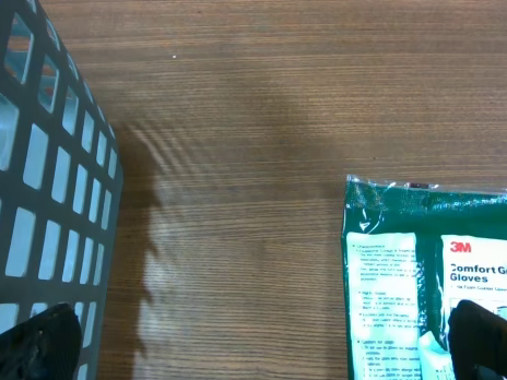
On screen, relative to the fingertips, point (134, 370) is lower.
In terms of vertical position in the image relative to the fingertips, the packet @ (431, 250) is further up.
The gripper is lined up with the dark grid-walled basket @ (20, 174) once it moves 9.8 cm to the left and 1.8 cm up.
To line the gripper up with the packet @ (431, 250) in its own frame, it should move 12.5 cm to the right and 8.1 cm down.
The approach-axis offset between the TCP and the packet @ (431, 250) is 15.1 cm.
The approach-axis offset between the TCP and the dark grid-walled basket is 6.1 cm.
